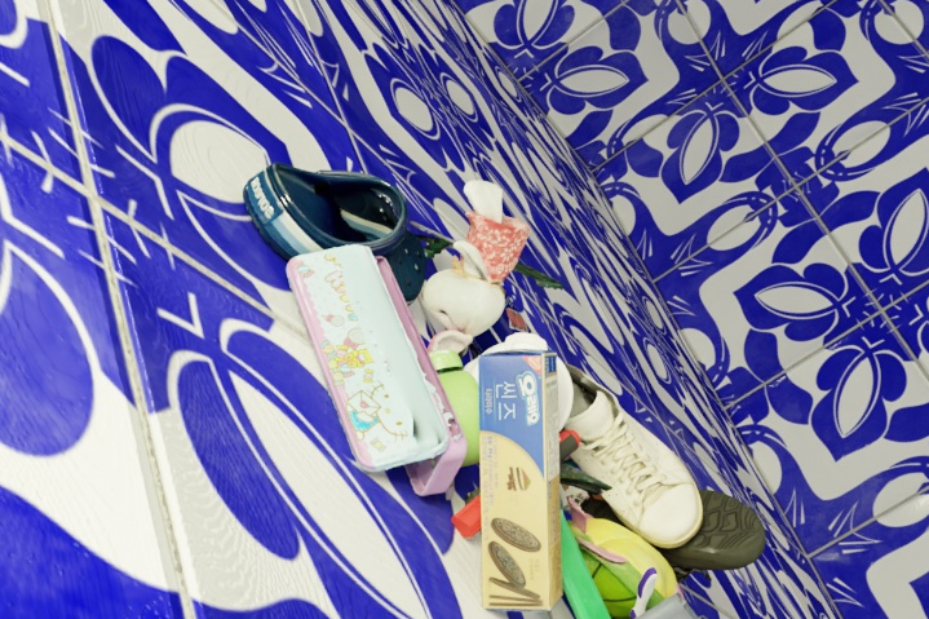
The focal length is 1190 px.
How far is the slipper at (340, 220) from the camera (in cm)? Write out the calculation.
Edges: (243, 193), (427, 256)
True span across the view ~ 17.3 cm
Apparent span = sqrt((427 - 243)**2 + (256 - 193)**2) = 194 px
Depth = focal length * true span / apparent span = 1190 * 17.3 / 194 = 106.1 cm
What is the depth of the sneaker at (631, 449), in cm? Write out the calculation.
Edges: (572, 403), (699, 531)
True span across the view ~ 18.3 cm
Apparent span = sqrt((699 - 572)**2 + (531 - 403)**2) = 180 px
Depth = focal length * true span / apparent span = 1190 * 18.3 / 180 = 121.0 cm
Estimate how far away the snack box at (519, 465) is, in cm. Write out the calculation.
Edges: (516, 350), (521, 610)
True span across the view ~ 20.9 cm
Apparent span = sqrt((521 - 516)**2 + (610 - 350)**2) = 260 px
Depth = focal length * true span / apparent span = 1190 * 20.9 / 260 = 95.7 cm
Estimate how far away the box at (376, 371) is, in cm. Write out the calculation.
Edges: (328, 248), (432, 496)
True span across the view ~ 21.5 cm
Apparent span = sqrt((432 - 328)**2 + (496 - 248)**2) = 269 px
Depth = focal length * true span / apparent span = 1190 * 21.5 / 269 = 95.1 cm
